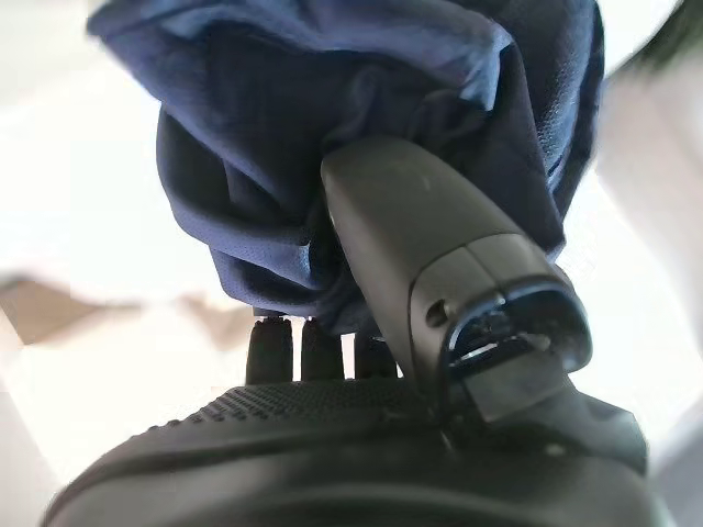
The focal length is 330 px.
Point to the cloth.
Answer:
(328, 99)

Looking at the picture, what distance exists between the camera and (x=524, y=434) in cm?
4.7
